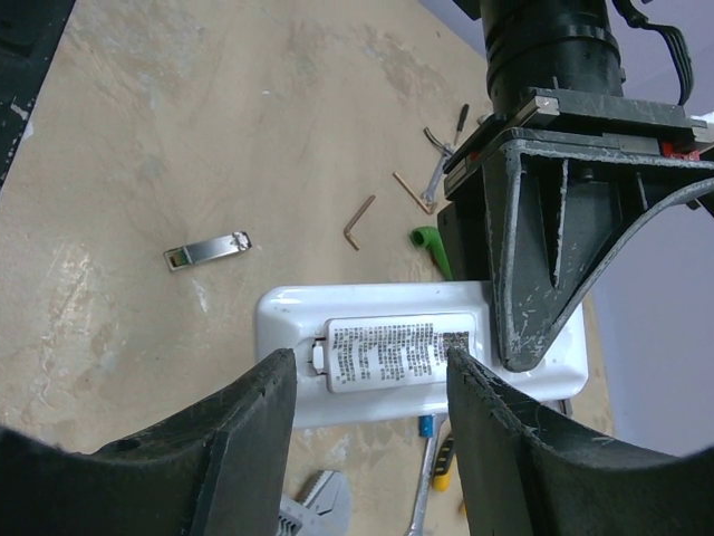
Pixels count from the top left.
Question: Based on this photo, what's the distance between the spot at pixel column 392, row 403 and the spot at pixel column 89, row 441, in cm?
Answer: I'd say 18.6 cm.

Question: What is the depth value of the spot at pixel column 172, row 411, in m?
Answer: I'd estimate 0.291 m.

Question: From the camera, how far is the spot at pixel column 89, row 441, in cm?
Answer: It's about 26.0 cm away.

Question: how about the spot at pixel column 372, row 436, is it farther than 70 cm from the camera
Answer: No.

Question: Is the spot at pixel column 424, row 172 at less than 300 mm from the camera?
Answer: No.

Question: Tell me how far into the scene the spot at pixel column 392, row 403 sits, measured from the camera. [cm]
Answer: The depth is 16.6 cm.

